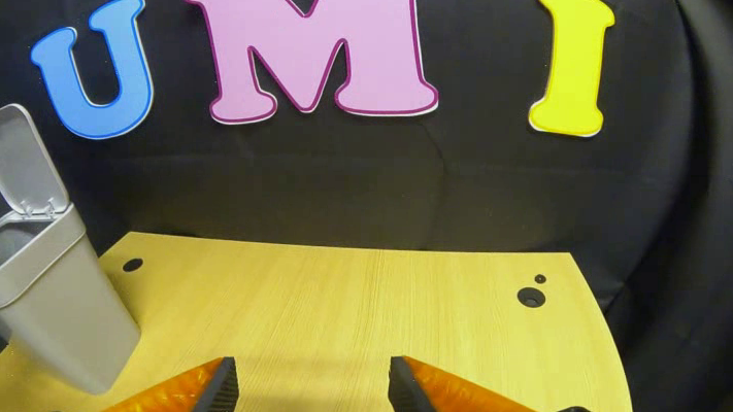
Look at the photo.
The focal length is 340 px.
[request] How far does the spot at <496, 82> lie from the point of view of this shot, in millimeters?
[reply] It's roughly 424 mm from the lens.
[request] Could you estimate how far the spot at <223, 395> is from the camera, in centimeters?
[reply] Somewhere near 10.3 cm.
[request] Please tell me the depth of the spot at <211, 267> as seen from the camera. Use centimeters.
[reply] The depth is 62.8 cm.
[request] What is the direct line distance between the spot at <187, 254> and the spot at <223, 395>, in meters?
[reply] It's about 0.666 m.
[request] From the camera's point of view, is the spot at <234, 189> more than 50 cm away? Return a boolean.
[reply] true
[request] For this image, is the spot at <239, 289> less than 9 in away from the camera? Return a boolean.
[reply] false
